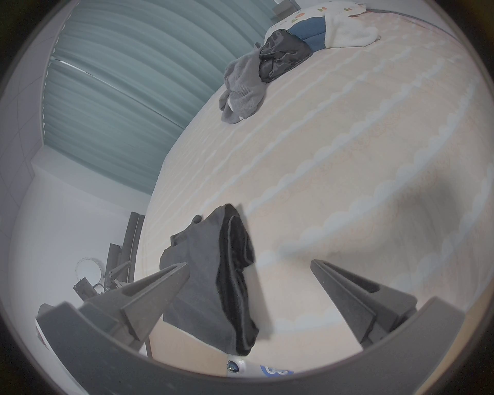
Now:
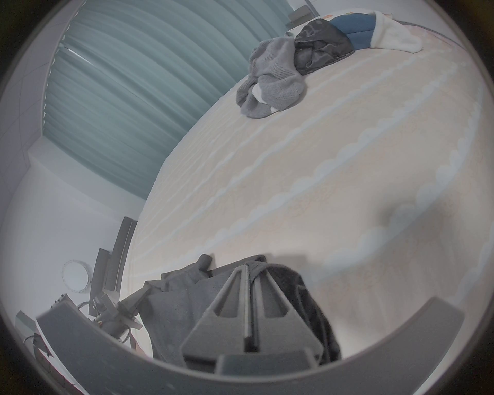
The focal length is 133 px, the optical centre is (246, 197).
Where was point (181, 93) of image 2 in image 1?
[175, 92]
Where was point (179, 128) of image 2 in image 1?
[177, 127]
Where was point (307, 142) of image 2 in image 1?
[252, 143]
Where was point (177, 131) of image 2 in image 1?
[175, 129]
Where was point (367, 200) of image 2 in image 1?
[269, 174]
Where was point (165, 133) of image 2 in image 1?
[164, 131]
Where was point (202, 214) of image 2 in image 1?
[196, 194]
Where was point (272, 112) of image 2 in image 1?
[240, 119]
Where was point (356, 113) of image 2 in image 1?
[282, 119]
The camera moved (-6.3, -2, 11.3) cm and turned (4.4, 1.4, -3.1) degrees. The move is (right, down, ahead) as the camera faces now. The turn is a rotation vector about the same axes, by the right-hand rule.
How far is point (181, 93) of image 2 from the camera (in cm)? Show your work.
Match in image 1: (175, 92)
Lens distortion: too large to triangulate
Depth ≈ 105.0 cm
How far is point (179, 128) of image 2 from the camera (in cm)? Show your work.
Match in image 1: (177, 127)
Lens distortion: too large to triangulate
Depth ≈ 134.8 cm
